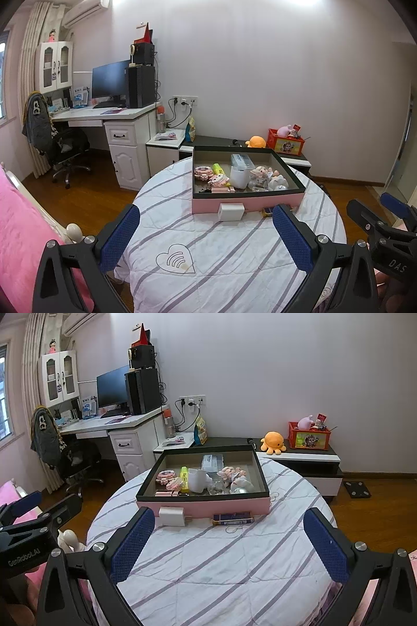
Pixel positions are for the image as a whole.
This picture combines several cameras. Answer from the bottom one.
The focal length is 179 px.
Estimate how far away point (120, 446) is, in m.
1.22
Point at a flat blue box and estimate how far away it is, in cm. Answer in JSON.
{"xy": [233, 517], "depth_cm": 33.9}
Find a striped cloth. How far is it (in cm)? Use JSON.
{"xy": [231, 563], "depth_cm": 25.6}
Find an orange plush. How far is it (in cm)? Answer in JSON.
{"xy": [273, 440], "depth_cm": 125.9}
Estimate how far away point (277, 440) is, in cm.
125.6
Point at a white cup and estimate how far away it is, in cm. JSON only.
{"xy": [198, 481], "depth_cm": 40.4}
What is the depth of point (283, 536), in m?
0.30
